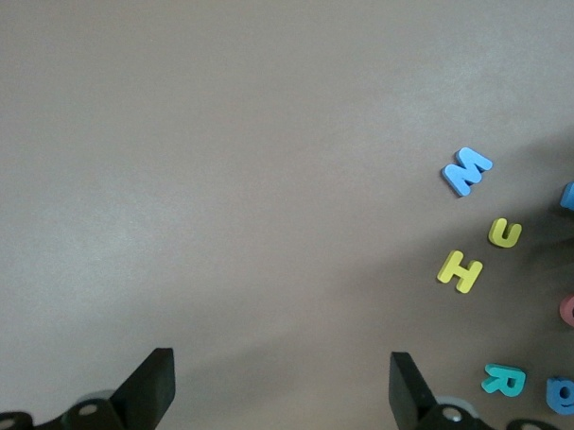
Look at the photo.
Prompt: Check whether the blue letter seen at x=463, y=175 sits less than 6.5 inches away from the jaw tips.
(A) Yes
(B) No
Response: B

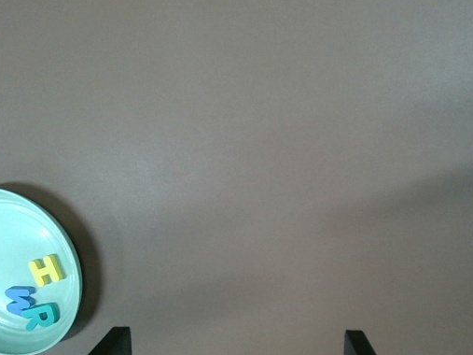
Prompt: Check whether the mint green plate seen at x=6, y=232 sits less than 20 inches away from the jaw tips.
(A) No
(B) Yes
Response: B

